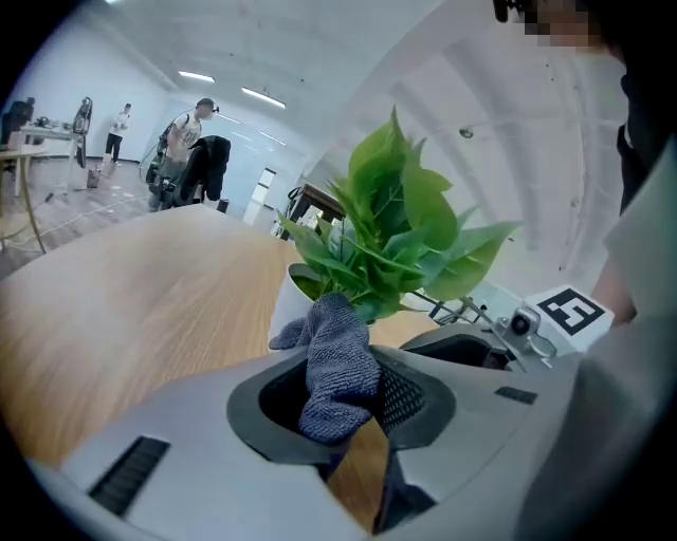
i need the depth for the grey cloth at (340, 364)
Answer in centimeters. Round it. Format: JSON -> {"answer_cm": 7}
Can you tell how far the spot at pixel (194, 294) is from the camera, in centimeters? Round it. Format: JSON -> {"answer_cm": 18}
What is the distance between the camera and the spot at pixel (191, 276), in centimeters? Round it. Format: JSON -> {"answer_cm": 20}
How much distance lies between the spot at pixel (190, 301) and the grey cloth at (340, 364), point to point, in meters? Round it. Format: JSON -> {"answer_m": 0.21}
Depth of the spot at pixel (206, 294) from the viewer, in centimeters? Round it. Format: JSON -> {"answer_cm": 19}
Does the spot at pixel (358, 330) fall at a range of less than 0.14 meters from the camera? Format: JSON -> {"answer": true}
